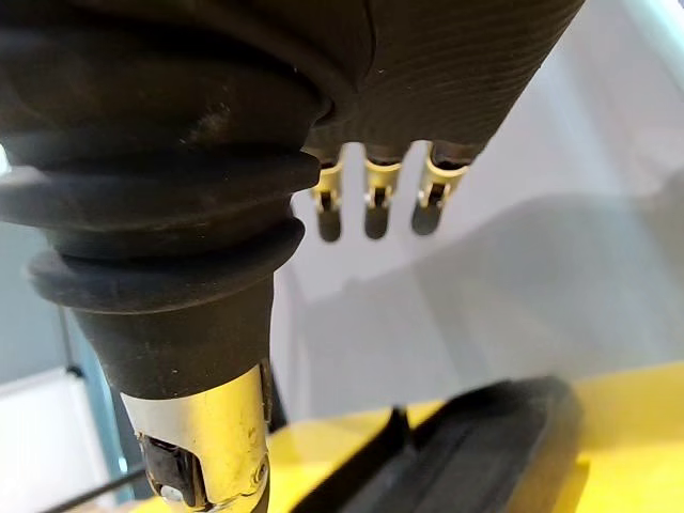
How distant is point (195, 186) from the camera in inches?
1.91

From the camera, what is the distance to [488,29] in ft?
0.210

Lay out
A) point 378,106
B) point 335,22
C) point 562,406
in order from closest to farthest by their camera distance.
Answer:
point 335,22
point 378,106
point 562,406

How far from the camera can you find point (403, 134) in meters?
0.092

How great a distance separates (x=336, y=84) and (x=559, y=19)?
5.2 cm

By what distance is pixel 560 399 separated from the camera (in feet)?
0.893

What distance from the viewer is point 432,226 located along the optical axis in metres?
0.182

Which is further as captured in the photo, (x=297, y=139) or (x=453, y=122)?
(x=453, y=122)

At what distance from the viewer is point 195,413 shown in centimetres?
7.5

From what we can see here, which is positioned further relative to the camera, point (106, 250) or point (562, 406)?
point (562, 406)

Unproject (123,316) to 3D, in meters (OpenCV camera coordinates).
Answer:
(-0.042, 0.009, 0.064)

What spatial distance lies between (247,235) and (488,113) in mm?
76

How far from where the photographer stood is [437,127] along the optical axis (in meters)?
0.092

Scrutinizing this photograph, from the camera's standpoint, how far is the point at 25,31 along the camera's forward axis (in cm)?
3.7

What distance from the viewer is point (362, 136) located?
94 mm

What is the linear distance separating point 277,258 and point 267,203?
12 millimetres

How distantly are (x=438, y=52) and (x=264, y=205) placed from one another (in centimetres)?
4.8

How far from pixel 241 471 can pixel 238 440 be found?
0.037ft

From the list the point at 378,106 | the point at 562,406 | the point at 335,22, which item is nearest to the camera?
the point at 335,22

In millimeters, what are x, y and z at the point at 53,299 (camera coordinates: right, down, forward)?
(-54, 6, 62)

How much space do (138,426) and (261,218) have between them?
6.2 centimetres

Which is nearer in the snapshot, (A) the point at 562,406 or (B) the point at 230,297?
(B) the point at 230,297

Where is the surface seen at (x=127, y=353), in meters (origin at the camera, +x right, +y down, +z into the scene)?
(-0.044, 0.018, 0.069)
